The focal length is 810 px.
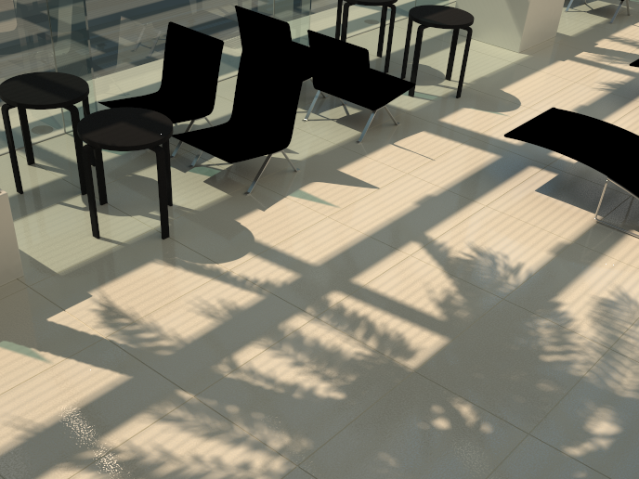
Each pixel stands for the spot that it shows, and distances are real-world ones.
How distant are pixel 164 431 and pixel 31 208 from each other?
281 cm

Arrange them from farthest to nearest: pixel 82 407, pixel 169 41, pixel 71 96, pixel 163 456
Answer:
pixel 169 41, pixel 71 96, pixel 82 407, pixel 163 456

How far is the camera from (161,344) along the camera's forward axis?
514 centimetres

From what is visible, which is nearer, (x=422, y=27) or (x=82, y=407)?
(x=82, y=407)

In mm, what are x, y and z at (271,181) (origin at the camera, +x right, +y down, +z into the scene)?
(-415, -487, 7191)

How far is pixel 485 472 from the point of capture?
14.3 ft

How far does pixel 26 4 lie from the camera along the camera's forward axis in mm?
7006

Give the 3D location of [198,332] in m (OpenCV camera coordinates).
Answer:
(-0.80, 0.61, 5.28)

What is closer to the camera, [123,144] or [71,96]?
[123,144]

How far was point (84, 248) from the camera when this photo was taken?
607 cm

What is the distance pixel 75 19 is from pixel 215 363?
3.47 metres

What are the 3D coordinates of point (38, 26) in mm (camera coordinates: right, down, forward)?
(-2356, -1754, 7159)

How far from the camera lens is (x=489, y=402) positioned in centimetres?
487

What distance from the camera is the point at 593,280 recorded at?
615 centimetres

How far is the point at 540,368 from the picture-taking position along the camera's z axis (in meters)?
5.19

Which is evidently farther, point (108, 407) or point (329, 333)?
point (329, 333)

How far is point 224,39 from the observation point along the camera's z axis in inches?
352

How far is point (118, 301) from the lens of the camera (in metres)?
5.52

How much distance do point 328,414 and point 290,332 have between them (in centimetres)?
81

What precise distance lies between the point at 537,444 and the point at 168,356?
7.59ft

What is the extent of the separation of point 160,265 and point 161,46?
10.3 ft

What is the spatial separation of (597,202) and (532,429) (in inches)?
124

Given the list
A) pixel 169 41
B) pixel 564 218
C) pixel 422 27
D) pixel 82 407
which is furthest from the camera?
pixel 422 27
